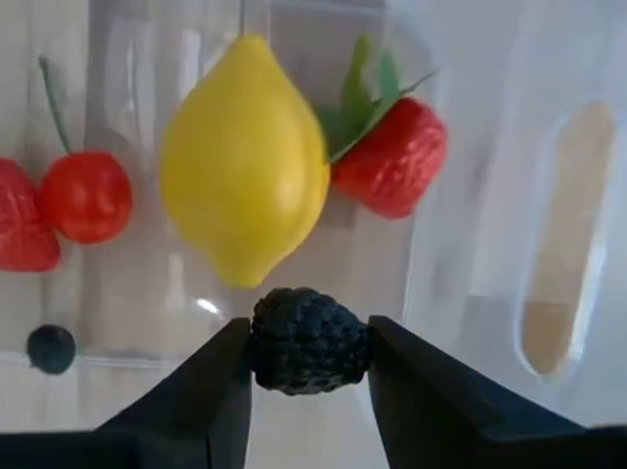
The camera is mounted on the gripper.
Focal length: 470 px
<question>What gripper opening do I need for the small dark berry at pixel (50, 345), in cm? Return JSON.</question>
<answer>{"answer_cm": 1.5}</answer>
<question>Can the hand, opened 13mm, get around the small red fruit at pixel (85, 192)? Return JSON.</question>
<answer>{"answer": false}</answer>
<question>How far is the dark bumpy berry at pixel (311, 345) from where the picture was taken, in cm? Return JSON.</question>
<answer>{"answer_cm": 9.6}</answer>
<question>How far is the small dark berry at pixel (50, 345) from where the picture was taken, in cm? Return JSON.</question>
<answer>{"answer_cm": 15.5}</answer>
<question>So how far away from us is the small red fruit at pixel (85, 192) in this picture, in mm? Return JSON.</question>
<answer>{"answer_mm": 135}</answer>
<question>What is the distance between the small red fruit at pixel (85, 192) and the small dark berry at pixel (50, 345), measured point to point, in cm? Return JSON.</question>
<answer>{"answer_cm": 5.6}</answer>
